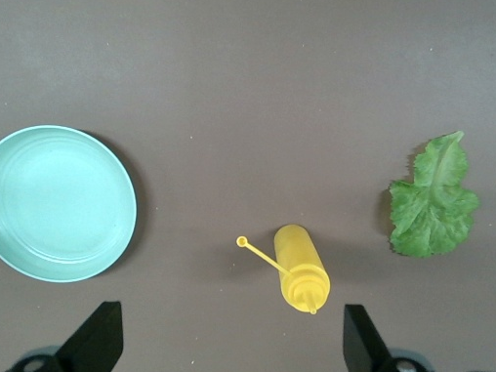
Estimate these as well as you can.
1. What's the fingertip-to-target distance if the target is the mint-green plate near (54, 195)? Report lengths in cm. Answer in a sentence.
The mint-green plate is 40.6 cm away.
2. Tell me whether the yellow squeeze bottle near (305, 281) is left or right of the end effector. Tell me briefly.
Looks like right.
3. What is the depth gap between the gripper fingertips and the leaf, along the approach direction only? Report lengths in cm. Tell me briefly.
31.5 cm ahead.
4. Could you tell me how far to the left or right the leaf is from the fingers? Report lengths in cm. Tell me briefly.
Looks like 23.1 cm right.
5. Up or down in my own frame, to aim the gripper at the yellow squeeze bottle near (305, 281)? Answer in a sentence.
Go down.
